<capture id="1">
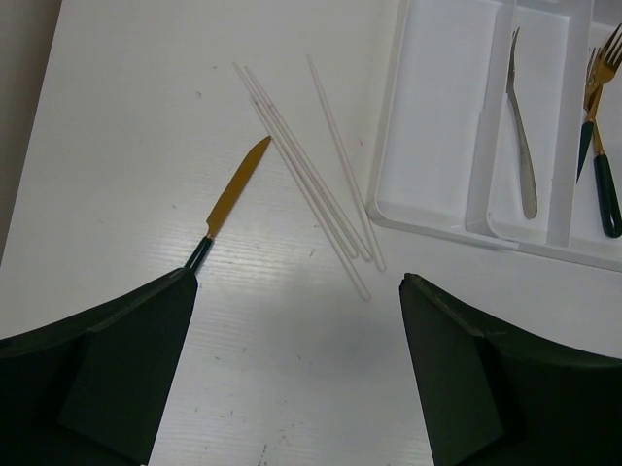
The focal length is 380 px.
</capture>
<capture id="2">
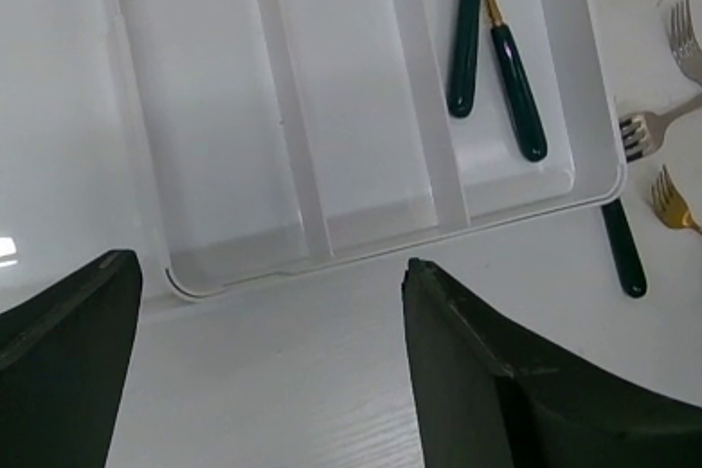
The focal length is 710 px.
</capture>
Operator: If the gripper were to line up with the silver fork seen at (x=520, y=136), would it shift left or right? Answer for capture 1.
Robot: right
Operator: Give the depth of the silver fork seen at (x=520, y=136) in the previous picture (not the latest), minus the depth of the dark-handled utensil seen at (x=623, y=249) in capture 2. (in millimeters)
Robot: -63
